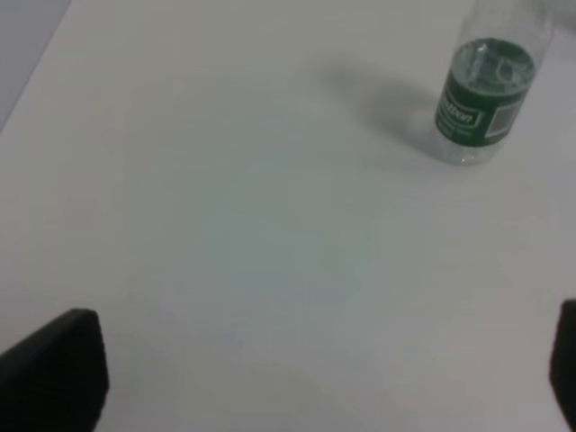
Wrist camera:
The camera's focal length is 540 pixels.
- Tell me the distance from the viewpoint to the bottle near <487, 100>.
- 0.392 m
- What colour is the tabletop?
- The tabletop is white.
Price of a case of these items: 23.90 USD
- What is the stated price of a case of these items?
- 23.90 USD
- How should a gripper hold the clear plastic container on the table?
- It should be grasped gently around its sides so that the thin plastic is not crushed.
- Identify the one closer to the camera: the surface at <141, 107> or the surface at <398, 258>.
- the surface at <398, 258>
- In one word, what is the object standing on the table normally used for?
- Drinking
